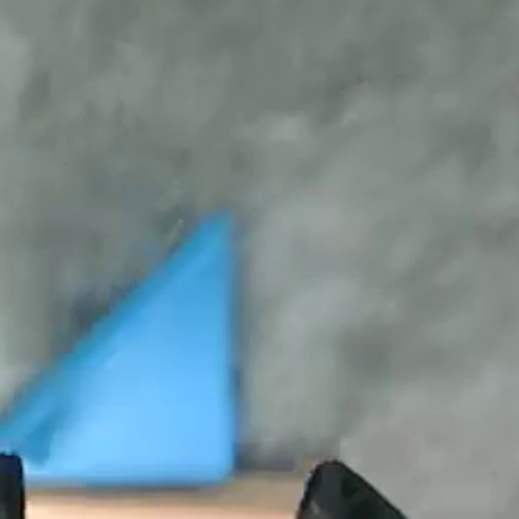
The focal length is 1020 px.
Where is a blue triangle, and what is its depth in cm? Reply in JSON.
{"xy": [134, 409], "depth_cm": 12.8}
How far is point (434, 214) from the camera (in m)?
0.124
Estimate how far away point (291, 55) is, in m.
0.117
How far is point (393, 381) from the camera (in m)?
0.133
